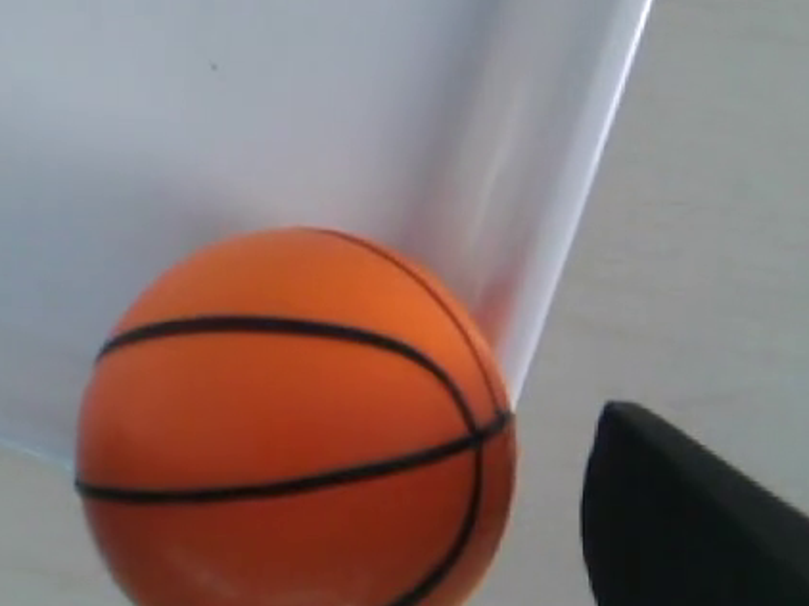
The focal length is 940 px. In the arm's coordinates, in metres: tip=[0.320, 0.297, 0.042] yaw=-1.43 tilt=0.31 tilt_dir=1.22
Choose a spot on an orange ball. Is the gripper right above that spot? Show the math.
Orange ball: at (298, 451)
Going straight down, the gripper lands at: (280, 472)
Error right in the image ~ 0.005 m
Error up in the image ~ 0.009 m
Image right, in the arm's axes = (cos(yaw), sin(yaw)) = (cos(-1.43), sin(-1.43)) = (0.140, -0.990)
Image up, in the arm's axes = (-sin(yaw), cos(yaw)) = (0.990, 0.140)
Move = error right * image right + error up * image up = 0.005 * (0.140, -0.990) + 0.009 * (0.990, 0.140) = (0.010, -0.004) m
Goal = tip + move = (0.320, 0.297) + (0.010, -0.004) = (0.330, 0.293) m
Length of the move = sqrt(0.010**2 + (-0.004)**2) = 0.011 m
Lined up (within 0.02 m)? 0.011 < 0.02, so yes
